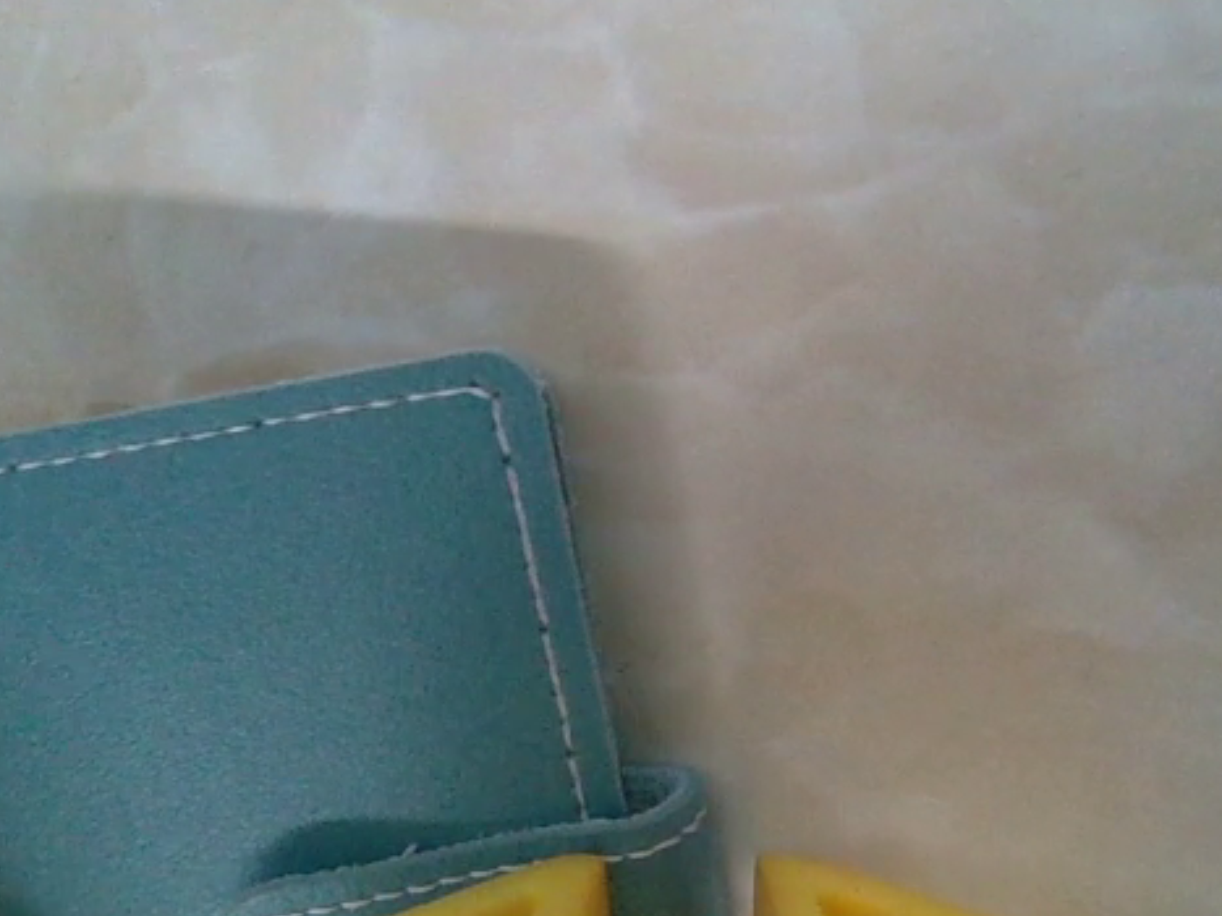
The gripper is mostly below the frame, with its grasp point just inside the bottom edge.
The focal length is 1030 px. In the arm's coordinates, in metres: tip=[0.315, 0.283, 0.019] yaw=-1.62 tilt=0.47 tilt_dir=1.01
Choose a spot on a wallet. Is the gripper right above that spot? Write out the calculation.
Wallet: at (218, 681)
Where the gripper would land: (683, 904)
Gap right in the image ≈ -0.049 m
Gap up in the image ≈ 0.016 m
Image right, in the arm's axes = (cos(yaw), sin(yaw)) = (cos(-1.62), sin(-1.62)) = (-0.049, -0.999)
Image up, in the arm's axes = (-sin(yaw), cos(yaw)) = (0.999, -0.049)
Move = gap right × image right + gap up × image up = -0.049 × (-0.049, -0.999) + 0.016 × (0.999, -0.049) = (0.018, 0.048) m
New position = tip + move = (0.315, 0.283) + (0.018, 0.048) = (0.333, 0.331) m
Length of the move = √(0.018² + 0.048²) = 0.051 m
Lined up (within 0.02 m)? 0.051 ≥ 0.02, so no
